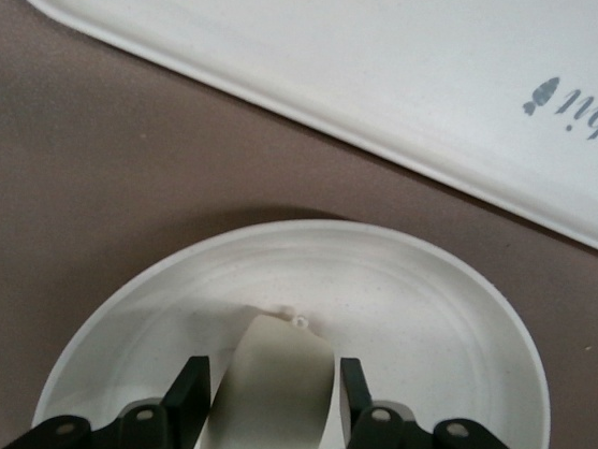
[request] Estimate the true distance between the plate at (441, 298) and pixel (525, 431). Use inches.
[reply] 2.6 inches
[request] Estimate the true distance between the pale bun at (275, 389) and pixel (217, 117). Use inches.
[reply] 3.8 inches
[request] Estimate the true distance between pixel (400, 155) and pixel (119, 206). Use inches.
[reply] 4.1 inches
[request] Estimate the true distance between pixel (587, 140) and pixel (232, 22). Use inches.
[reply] 5.6 inches
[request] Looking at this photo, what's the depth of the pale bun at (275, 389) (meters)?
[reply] 0.137 meters
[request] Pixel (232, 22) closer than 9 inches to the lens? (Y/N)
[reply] Y
